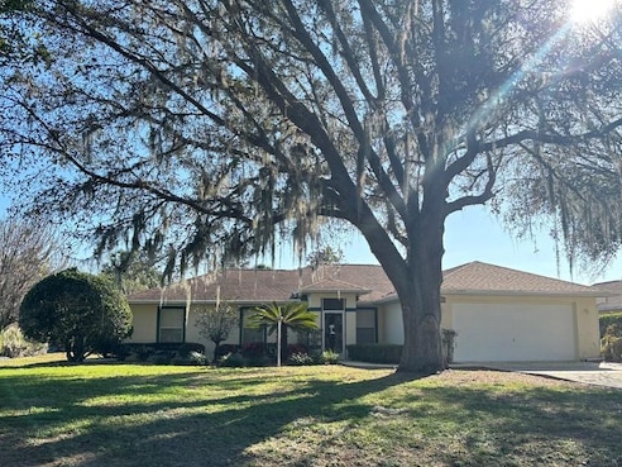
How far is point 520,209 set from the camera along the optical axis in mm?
15224

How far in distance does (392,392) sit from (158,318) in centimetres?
1738

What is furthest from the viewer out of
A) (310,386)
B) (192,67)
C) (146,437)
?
(192,67)

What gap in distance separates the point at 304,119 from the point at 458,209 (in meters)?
3.88

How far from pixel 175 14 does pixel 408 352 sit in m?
7.83

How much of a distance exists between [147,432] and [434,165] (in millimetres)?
7813

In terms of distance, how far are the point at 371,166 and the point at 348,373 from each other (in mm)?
4460

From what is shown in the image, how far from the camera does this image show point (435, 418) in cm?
677

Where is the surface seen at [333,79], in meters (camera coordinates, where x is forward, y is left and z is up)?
(11.79, -0.44, 2.98)

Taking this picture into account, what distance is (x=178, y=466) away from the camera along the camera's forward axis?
16.3 ft

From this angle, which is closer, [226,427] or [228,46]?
[226,427]

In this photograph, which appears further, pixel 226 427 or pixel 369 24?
pixel 369 24

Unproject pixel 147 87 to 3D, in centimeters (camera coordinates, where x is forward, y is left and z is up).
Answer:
(1183, 311, 276)

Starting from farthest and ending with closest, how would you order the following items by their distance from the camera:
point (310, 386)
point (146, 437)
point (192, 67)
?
point (192, 67), point (310, 386), point (146, 437)

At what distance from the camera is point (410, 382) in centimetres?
992

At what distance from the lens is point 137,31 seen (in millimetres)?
11533

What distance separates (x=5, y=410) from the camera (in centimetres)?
704

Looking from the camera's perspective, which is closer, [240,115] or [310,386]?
[310,386]

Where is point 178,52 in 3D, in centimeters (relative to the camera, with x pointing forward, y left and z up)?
(1190, 252, 346)

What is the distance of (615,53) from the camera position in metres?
9.69

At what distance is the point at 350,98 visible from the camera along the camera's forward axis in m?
13.3

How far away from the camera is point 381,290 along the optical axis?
83.6 ft

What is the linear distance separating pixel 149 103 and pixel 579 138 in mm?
8064
